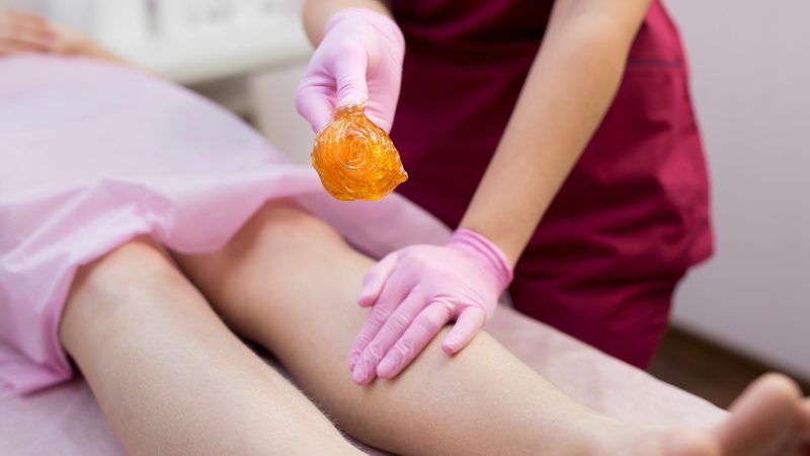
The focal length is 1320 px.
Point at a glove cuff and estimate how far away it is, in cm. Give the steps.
Position in the image: (485, 253)
Opposite edges: (457, 229), (512, 277)
Apparent size = √((512 − 457)² + (277 − 229)²) = 73 px
Real size ≈ 7.5 cm
Distance = focal length × real size / apparent size = 1320 × 7.5 / 73 = 135.6 cm
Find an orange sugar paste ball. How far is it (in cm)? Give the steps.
Position in the image: (356, 157)
Opposite edges: (331, 123), (385, 195)
Apparent size = √((385 − 331)² + (195 − 123)²) = 90 px
Real size ≈ 7.9 cm
Distance = focal length × real size / apparent size = 1320 × 7.9 / 90 = 115.9 cm
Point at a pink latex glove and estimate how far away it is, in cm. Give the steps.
Position in the image: (426, 302)
Opposite edges: (349, 361), (497, 247)
Apparent size = √((497 − 349)² + (361 − 247)²) = 187 px
Real size ≈ 18.1 cm
Distance = focal length × real size / apparent size = 1320 × 18.1 / 187 = 127.8 cm
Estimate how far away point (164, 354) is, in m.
1.237
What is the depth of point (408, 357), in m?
1.244
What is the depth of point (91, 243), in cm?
136.5
